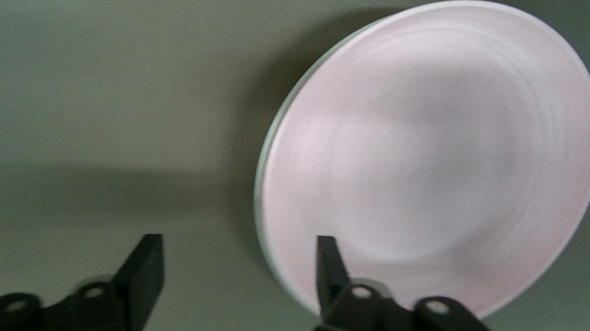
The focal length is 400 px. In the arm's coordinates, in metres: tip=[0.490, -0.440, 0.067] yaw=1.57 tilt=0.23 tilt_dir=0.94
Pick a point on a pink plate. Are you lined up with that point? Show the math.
Pink plate: pixel (428, 145)
Where the gripper would land: (221, 199)
Gap right in the picture ≈ 0.124 m
Gap up in the picture ≈ 0.026 m
Picture right, in the arm's axes = (cos(yaw), sin(yaw)) = (cos(1.57), sin(1.57)) = (0.001, 1.000)
Picture up, in the arm's axes = (-sin(yaw), cos(yaw)) = (-1.000, 0.001)
Move = gap right × picture right + gap up × picture up = 0.124 × (0.001, 1.000) + 0.026 × (-1.000, 0.001) = (-0.026, 0.124) m
Goal = tip + move = (0.490, -0.440) + (-0.026, 0.124) = (0.464, -0.316) m
Distance to move = √((-0.026)² + 0.124²) = 0.127 m
Lined up (within 0.02 m)? 0.127 ≥ 0.02, so no
